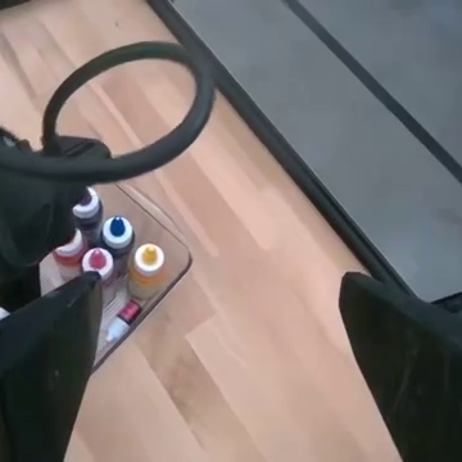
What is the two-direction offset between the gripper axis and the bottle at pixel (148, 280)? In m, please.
Left: 0.047 m, down: 0.134 m.
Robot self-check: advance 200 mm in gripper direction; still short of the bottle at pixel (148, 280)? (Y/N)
Y.
